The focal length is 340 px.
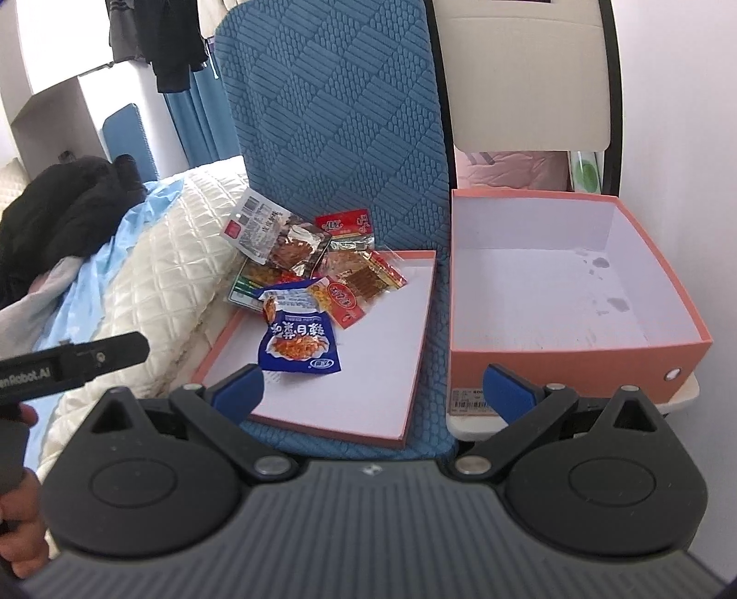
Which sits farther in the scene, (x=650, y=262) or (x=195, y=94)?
(x=195, y=94)

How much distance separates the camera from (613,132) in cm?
42.5

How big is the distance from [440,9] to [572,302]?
0.488 meters

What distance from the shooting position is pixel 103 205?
622 mm

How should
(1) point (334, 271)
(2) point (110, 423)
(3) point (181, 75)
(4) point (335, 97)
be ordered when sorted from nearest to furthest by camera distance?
(2) point (110, 423) → (4) point (335, 97) → (1) point (334, 271) → (3) point (181, 75)

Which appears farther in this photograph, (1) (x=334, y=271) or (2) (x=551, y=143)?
(1) (x=334, y=271)

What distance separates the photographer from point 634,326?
38.5cm

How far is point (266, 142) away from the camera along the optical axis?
0.529 m

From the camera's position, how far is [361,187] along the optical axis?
556 mm

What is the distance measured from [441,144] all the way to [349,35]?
223mm

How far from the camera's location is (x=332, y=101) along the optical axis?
0.473 m

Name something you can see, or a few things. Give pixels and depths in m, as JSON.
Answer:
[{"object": "green-striped packet", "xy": [248, 285], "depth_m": 0.547}]

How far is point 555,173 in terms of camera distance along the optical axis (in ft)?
3.209

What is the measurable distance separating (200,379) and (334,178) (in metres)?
0.393

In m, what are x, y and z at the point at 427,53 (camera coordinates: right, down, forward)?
(0.071, -0.332, 0.395)

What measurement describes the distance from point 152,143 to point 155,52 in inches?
42.99

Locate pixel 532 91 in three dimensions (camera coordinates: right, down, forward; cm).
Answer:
(24.5, -31.2, 43.3)

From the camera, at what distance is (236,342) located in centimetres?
52.1
